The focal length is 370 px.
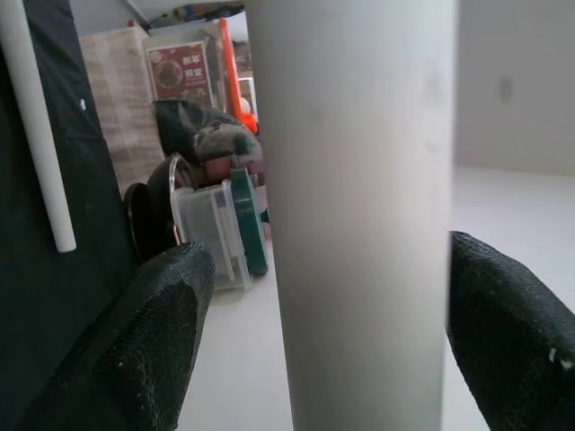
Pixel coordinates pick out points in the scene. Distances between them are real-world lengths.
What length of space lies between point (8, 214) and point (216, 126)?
0.822 metres

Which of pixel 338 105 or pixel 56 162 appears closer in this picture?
pixel 338 105

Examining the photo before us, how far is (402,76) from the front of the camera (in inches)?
2.37

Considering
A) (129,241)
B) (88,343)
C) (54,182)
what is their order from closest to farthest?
(88,343) < (54,182) < (129,241)

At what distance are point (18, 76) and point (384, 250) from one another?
0.606 metres

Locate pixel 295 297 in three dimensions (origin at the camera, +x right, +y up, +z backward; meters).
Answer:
(0.001, -0.017, -0.072)

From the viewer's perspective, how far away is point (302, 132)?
0.212 feet

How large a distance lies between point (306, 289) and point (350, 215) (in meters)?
0.017

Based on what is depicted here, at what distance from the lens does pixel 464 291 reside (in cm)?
7.7

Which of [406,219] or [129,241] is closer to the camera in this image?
[406,219]

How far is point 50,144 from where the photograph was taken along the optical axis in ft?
1.714

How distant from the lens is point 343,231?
65 millimetres

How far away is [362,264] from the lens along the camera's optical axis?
0.066 m

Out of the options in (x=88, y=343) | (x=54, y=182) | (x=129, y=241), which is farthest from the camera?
(x=129, y=241)

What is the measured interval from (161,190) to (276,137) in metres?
0.879

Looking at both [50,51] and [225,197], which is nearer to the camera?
[50,51]

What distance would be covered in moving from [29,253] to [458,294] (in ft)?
1.829

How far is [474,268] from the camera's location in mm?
75

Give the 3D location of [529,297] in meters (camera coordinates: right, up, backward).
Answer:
(0.044, -0.015, -0.065)

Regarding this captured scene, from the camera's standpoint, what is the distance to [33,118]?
19.84 inches

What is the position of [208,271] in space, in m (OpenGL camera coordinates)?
(-0.022, -0.016, -0.099)

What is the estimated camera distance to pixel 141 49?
116.1cm
